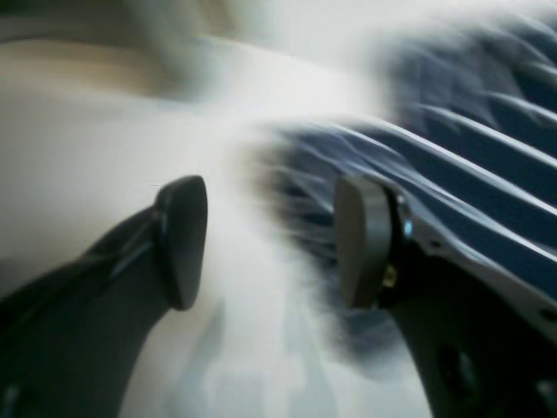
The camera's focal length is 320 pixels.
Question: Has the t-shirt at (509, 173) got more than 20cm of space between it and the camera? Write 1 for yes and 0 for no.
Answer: 1

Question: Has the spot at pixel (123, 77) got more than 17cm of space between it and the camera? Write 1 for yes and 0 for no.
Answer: 1

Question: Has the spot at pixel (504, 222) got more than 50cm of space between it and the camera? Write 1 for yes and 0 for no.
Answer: 0

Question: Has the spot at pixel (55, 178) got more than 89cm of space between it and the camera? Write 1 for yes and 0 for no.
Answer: 0

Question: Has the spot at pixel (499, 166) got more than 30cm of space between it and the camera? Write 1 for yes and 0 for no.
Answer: 0

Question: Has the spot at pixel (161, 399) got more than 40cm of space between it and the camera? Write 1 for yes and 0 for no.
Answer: 0

